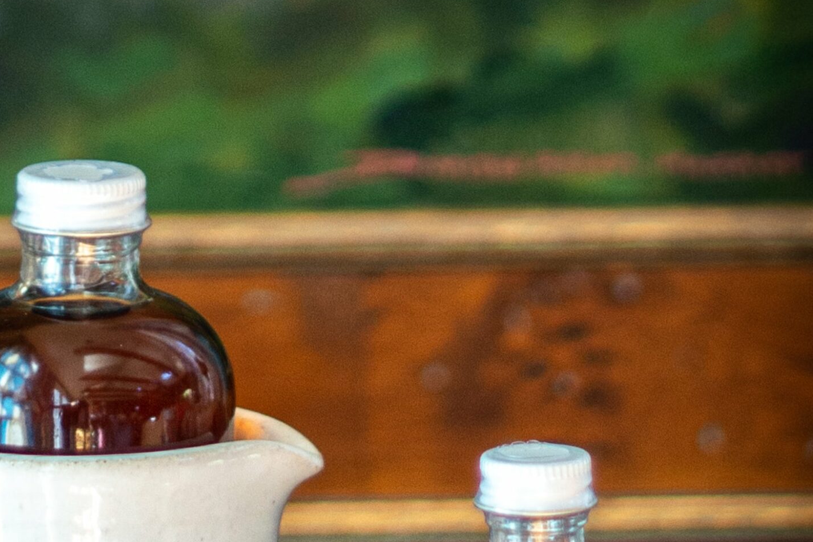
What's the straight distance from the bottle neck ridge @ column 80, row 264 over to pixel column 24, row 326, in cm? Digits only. 1.8
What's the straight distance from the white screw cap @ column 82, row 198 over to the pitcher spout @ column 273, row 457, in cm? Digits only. 6.6
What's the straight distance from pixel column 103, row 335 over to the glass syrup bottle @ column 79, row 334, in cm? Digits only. 0.5
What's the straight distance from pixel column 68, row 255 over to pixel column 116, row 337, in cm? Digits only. 2.1
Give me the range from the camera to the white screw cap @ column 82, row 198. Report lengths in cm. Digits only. 64.5
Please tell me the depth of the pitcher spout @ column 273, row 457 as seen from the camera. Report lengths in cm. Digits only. 65.9
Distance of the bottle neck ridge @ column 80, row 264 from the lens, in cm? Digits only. 65.8
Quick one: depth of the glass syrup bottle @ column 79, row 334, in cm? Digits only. 64.9
